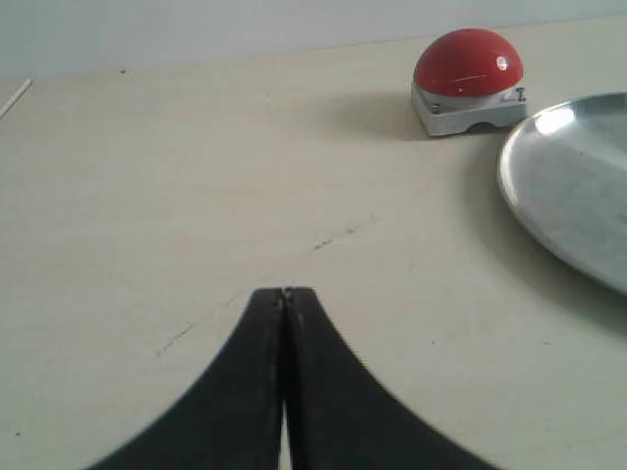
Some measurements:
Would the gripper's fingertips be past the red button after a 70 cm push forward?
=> yes
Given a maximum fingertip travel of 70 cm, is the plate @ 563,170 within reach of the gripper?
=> yes
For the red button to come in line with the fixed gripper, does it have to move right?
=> no
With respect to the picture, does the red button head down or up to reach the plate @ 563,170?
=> down
